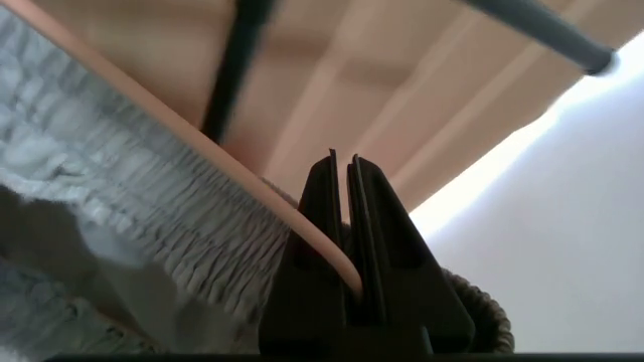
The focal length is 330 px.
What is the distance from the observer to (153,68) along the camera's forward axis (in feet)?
1.419

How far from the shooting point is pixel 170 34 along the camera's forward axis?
1.298 ft

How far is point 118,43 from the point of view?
1.286 ft

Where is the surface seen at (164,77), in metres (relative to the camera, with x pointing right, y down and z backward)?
(-0.213, -0.144, -0.449)

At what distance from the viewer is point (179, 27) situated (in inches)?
15.40

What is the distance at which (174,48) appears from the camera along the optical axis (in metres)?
0.413

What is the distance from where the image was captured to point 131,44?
0.395 meters

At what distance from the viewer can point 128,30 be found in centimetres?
37.9

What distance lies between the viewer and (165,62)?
42.8 cm

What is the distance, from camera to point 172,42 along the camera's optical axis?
0.406 m
